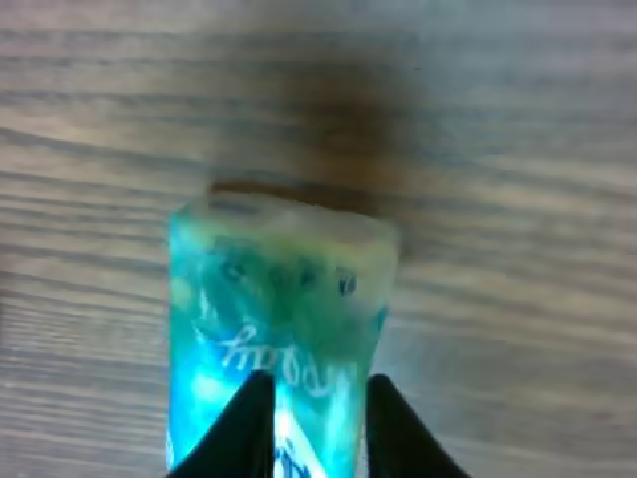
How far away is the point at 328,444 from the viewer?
0.10 metres

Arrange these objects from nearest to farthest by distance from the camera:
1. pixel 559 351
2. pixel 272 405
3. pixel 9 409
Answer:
pixel 272 405 → pixel 559 351 → pixel 9 409

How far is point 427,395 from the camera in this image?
0.425 feet

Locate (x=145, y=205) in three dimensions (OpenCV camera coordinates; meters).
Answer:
(-0.046, -0.009, 0.116)

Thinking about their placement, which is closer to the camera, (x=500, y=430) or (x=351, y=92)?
(x=351, y=92)

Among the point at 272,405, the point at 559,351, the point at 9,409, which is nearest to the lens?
the point at 272,405

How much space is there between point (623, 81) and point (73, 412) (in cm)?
18.2

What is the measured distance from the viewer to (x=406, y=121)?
0.10m

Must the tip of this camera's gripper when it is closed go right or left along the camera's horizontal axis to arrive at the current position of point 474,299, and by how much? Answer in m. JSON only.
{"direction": "right", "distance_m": 0.041}

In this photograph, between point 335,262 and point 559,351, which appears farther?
point 559,351

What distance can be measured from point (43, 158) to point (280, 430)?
91 millimetres

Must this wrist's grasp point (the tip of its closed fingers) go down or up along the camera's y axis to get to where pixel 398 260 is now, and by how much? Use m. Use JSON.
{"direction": "up", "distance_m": 0.029}

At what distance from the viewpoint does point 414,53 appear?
9.9 cm

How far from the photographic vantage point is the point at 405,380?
12.8 cm

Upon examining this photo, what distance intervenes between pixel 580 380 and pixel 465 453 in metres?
0.04

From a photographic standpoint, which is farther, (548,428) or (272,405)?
(548,428)

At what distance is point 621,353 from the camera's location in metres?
0.12

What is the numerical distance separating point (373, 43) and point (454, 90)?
2.2cm

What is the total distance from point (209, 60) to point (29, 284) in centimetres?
8.3

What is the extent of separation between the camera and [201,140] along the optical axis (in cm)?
10.9

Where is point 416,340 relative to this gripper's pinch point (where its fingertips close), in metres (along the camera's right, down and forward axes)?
(0.025, -0.005, 0.029)

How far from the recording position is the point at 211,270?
0.09 m

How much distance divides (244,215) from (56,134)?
0.06 metres

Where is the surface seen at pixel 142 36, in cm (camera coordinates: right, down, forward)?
(-4.1, -4.8, 10.2)

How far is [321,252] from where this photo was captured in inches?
3.62

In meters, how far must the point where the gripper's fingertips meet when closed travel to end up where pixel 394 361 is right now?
0.04

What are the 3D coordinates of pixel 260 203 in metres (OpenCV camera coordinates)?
(-0.014, -0.009, 0.106)
